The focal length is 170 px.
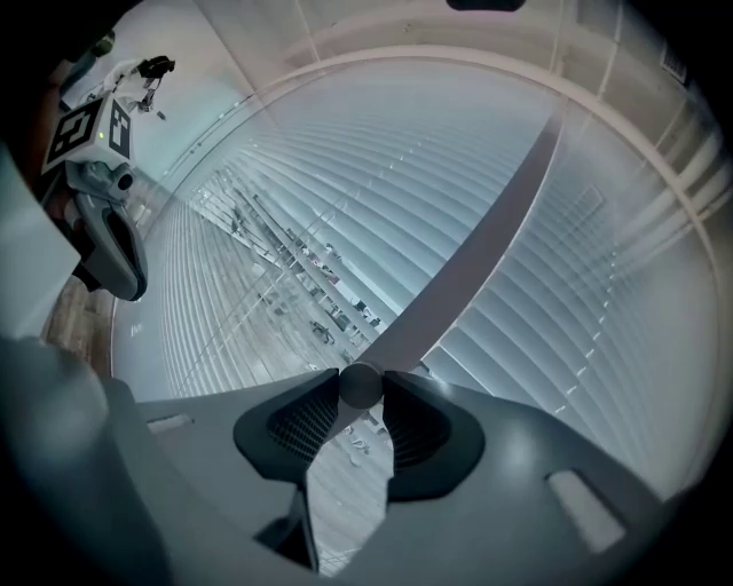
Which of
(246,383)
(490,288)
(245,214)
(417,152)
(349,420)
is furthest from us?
(245,214)

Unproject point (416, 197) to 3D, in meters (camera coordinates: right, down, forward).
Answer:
(0.061, -0.114, 0.196)

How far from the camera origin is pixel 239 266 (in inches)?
9.43

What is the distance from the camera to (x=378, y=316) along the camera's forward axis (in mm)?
163

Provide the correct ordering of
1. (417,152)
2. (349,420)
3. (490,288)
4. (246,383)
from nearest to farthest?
1. (349,420)
2. (490,288)
3. (246,383)
4. (417,152)

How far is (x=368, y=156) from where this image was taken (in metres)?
0.246

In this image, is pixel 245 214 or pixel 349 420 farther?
pixel 245 214

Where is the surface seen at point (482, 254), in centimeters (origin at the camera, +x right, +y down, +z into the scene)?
(9.8, -2.9, 12.9)

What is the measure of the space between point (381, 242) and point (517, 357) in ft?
0.579

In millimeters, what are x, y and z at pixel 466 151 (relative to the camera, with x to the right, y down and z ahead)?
(153, -211, 203)

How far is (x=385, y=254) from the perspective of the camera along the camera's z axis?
0.182 metres

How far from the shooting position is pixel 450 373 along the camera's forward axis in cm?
12.9

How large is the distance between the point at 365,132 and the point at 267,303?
0.357 metres

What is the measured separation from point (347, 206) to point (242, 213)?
231mm

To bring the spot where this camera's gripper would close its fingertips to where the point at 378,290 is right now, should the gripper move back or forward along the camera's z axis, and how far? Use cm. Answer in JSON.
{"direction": "forward", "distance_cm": 6.5}

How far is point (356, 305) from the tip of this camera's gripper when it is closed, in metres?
0.076

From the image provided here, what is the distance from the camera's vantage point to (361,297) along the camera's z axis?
0.572 ft

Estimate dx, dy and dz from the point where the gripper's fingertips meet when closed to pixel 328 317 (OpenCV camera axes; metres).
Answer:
(-0.033, -0.024, 0.070)

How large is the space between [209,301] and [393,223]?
1.038ft

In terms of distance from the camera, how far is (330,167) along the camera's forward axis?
0.260m

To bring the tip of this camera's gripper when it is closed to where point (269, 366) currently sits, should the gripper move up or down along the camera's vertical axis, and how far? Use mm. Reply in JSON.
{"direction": "down", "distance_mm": 36}

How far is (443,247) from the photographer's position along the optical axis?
0.166m

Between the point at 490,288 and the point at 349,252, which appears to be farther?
the point at 349,252

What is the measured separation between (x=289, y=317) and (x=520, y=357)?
23.9 cm

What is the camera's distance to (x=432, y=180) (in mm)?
199

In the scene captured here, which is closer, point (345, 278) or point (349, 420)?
point (349, 420)

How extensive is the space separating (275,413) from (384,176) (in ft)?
0.904
